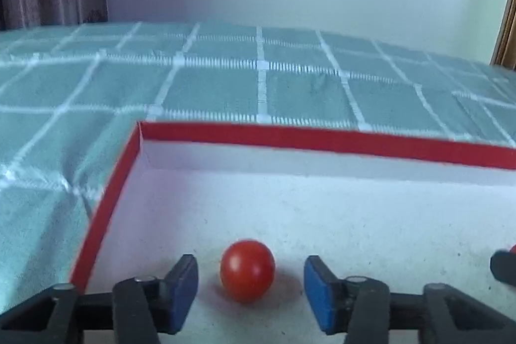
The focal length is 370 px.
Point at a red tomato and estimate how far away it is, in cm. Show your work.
Position in the image: (248, 262)
Endpoints: (226, 290), (267, 248)
Size in the image = √((267 - 226)² + (290 - 248)²) = 59 px
True size ≈ 2.6 cm
Depth = focal length · true size / size in the image = 370 · 2.6 / 59 = 16.3 cm
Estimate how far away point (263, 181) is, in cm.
23.8
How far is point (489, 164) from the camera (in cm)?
24.9
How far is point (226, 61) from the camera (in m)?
0.400
